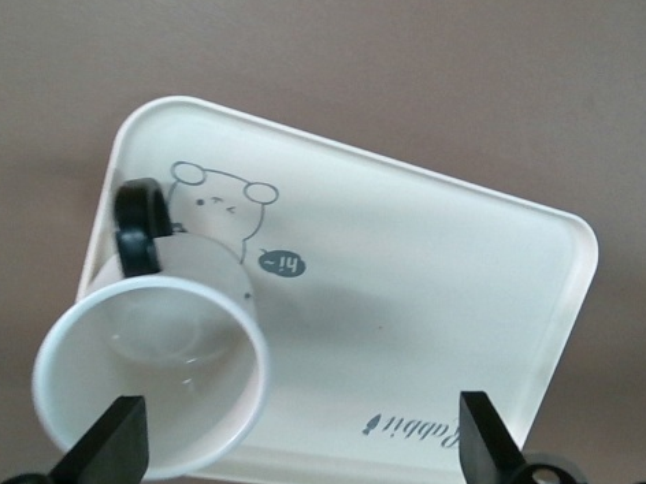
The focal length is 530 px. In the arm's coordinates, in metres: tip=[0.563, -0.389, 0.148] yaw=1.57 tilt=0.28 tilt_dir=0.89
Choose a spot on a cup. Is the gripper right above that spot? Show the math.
Cup: pixel (163, 330)
Spot straight below the gripper: (264, 247)
Gap right in the picture ≈ -0.061 m
Gap up in the picture ≈ -0.043 m
Picture right, in the arm's axes = (cos(yaw), sin(yaw)) = (cos(1.57), sin(1.57)) = (0.001, 1.000)
Picture up, in the arm's axes = (-sin(yaw), cos(yaw)) = (-1.000, 0.001)
Move = gap right × picture right + gap up × picture up = -0.061 × (0.001, 1.000) + (-0.043) × (-1.000, 0.001) = (0.043, -0.061) m
Goal = tip + move = (0.563, -0.389) + (0.043, -0.061) = (0.606, -0.450) m
Distance to move = √(0.043² + (-0.061)²) = 0.075 m
Lined up (within 0.02 m)? 0.075 ≥ 0.02, so no
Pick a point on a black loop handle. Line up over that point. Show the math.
Black loop handle: pixel (141, 216)
Spot straight below the gripper: (264, 247)
Gap right in the picture ≈ -0.055 m
Gap up in the picture ≈ 0.042 m
Picture right, in the arm's axes = (cos(yaw), sin(yaw)) = (cos(1.57), sin(1.57)) = (0.001, 1.000)
Picture up, in the arm's axes = (-sin(yaw), cos(yaw)) = (-1.000, 0.001)
Move = gap right × picture right + gap up × picture up = -0.055 × (0.001, 1.000) + 0.042 × (-1.000, 0.001) = (-0.042, -0.055) m
Goal = tip + move = (0.563, -0.389) + (-0.042, -0.055) = (0.521, -0.444) m
Distance to move = √((-0.042)² + (-0.055)²) = 0.069 m
Lined up before the move (within 0.02 m)? 0.069 ≥ 0.02, so no
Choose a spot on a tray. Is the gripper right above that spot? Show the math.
Tray: pixel (412, 287)
Spot straight below the gripper: (264, 247)
Gap right in the picture ≈ 0.091 m
Gap up in the picture ≈ -0.035 m
Picture right, in the arm's axes = (cos(yaw), sin(yaw)) = (cos(1.57), sin(1.57)) = (0.001, 1.000)
Picture up, in the arm's axes = (-sin(yaw), cos(yaw)) = (-1.000, 0.001)
Move = gap right × picture right + gap up × picture up = 0.091 × (0.001, 1.000) + (-0.035) × (-1.000, 0.001) = (0.035, 0.091) m
Goal = tip + move = (0.563, -0.389) + (0.035, 0.091) = (0.598, -0.298) m
Distance to move = √(0.035² + 0.091²) = 0.097 m
Lined up (within 0.02 m)? 0.097 ≥ 0.02, so no
